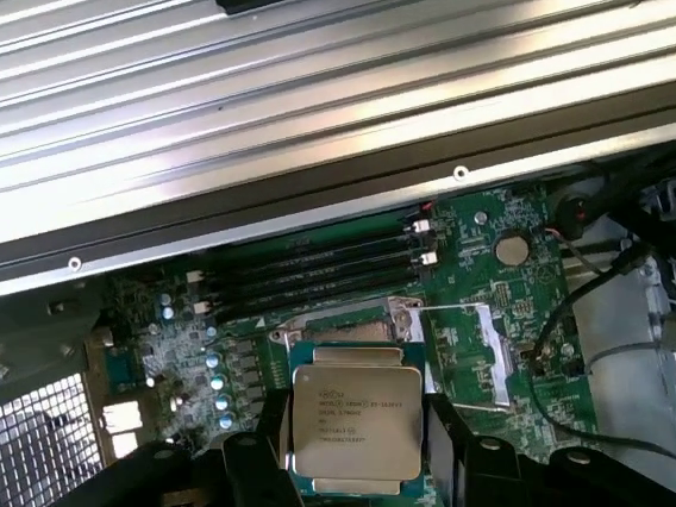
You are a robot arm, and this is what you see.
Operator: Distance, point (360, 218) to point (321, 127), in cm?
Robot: 7.4 cm.
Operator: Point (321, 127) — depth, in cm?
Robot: 33.4 cm.
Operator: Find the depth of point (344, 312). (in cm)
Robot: 30.5 cm.
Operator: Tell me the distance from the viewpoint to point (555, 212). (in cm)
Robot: 31.2 cm.
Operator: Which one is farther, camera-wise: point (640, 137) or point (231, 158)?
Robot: Point (231, 158).
